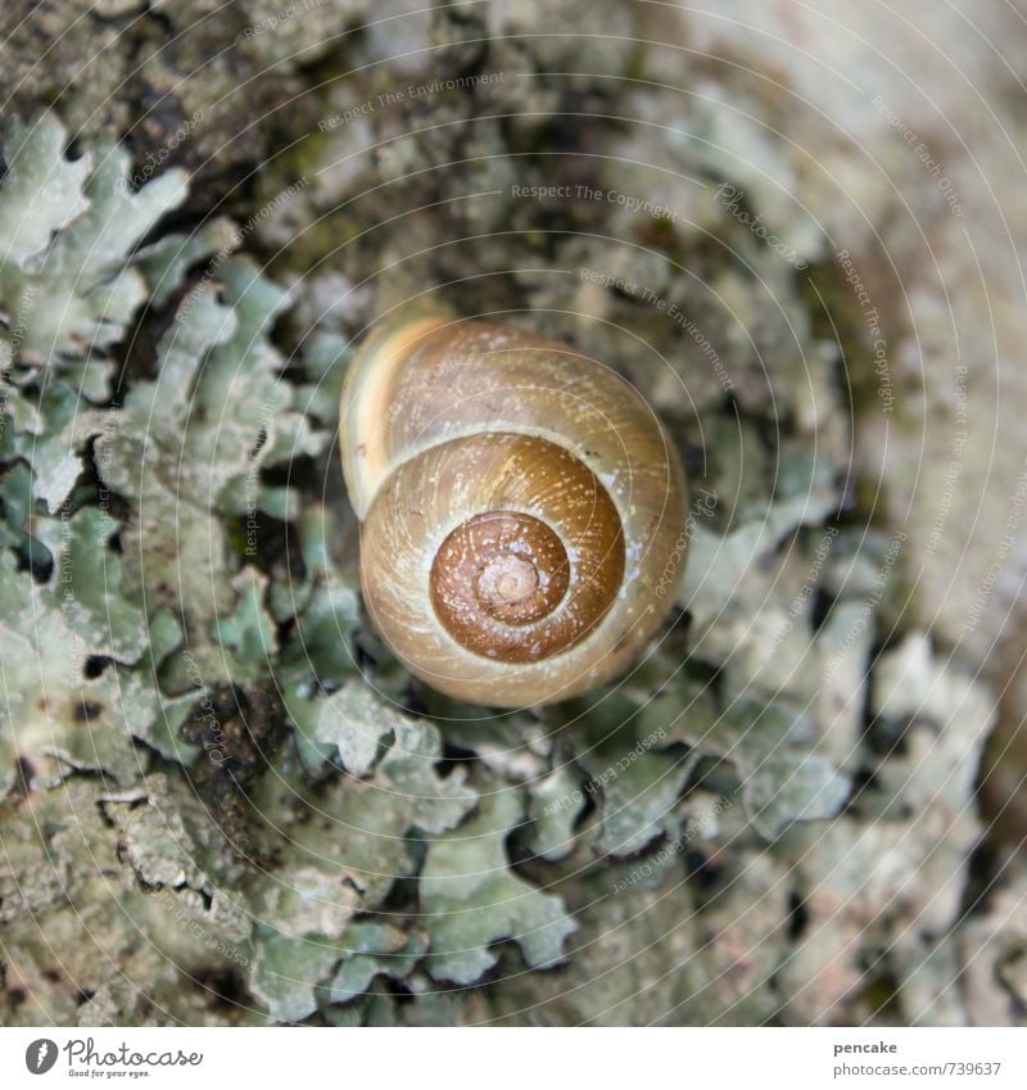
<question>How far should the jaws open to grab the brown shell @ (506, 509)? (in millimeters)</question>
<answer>Somewhere near 16 mm.</answer>
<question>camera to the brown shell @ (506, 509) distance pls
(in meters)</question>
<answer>0.068 m, roughly.</answer>
